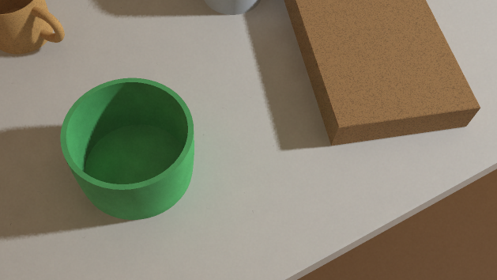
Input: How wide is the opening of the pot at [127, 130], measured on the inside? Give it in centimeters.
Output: 11
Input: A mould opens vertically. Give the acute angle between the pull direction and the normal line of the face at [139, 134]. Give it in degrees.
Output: 0
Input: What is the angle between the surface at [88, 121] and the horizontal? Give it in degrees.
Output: 88
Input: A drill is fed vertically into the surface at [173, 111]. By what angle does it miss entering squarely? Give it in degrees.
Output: 89
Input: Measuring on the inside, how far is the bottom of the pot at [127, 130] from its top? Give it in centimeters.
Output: 6
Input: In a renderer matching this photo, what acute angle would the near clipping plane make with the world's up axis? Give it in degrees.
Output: 57
